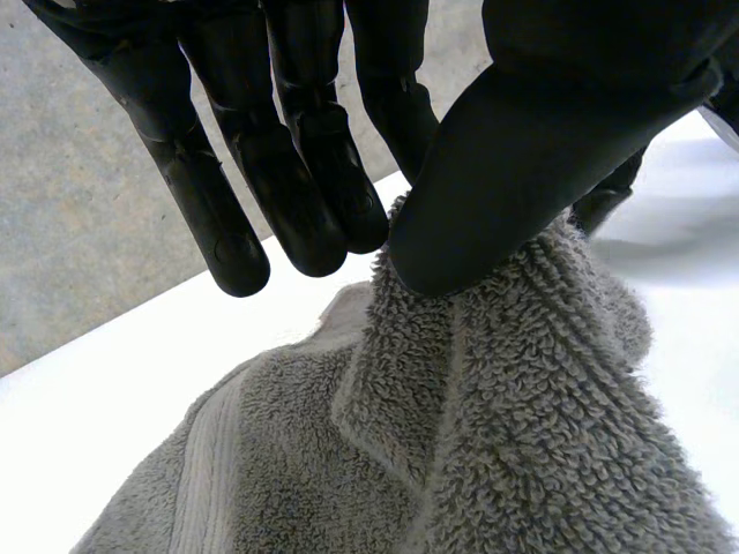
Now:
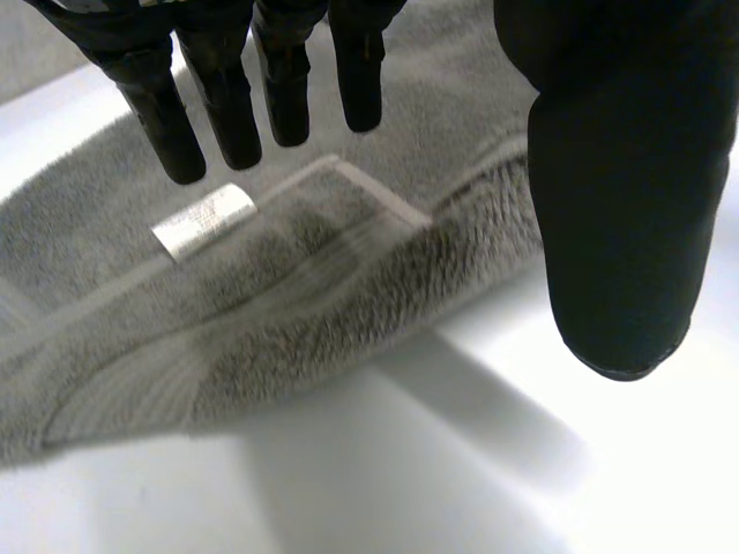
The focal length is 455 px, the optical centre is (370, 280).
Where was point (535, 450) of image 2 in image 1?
out of view
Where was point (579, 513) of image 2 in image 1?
out of view
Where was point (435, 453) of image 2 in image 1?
out of view
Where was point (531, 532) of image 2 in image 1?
out of view
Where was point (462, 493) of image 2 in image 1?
out of view
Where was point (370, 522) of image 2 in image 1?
out of view
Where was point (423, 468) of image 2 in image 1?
out of view
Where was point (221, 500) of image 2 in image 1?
out of view
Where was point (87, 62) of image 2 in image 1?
[267, 236]
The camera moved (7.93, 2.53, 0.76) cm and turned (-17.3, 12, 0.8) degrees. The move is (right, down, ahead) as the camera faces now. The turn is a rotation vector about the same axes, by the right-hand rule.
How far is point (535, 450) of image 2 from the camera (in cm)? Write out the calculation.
Same point in image 1: out of view, so can't triangulate
Depth ≈ 22.4 cm
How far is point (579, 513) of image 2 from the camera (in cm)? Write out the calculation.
Same point in image 1: out of view, so can't triangulate
Depth ≈ 20.6 cm
